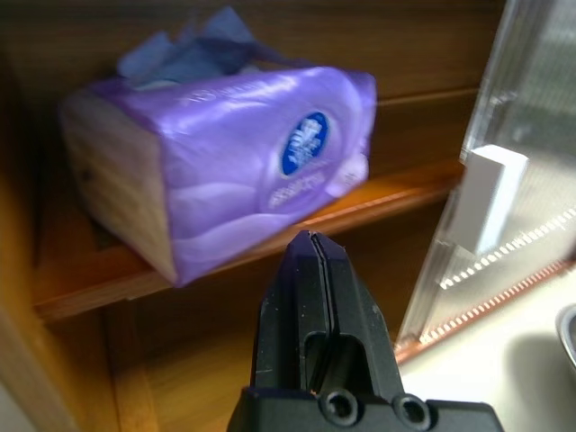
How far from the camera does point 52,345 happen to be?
0.440ft

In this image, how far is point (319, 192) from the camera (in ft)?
0.602

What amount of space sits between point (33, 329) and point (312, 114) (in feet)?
0.431

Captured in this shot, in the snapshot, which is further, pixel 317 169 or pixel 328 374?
pixel 317 169

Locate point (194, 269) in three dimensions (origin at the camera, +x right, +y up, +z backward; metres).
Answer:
(-0.037, -0.021, -0.142)

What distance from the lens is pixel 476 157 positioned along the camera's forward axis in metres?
0.204

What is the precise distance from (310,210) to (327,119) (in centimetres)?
4.7

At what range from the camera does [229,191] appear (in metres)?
0.136

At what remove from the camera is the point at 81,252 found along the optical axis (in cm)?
14.5

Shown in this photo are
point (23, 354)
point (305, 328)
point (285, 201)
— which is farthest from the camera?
point (285, 201)

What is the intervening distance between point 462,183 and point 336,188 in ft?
0.275

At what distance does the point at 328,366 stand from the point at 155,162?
0.082m

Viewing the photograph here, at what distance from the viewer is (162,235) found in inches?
5.28

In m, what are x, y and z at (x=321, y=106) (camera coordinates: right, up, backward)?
(0.015, 0.049, -0.156)

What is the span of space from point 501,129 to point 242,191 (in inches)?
6.26

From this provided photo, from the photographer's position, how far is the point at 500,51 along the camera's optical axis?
17.1 centimetres

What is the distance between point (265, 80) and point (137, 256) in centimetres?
9.2

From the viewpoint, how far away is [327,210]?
0.633 ft

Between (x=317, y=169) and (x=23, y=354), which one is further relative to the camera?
(x=317, y=169)

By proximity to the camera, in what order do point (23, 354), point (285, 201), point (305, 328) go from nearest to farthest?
point (305, 328), point (23, 354), point (285, 201)

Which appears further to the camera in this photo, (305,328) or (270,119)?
(270,119)

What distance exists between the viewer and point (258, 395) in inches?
2.22

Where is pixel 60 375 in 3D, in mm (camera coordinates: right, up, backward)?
(-85, -60, -131)
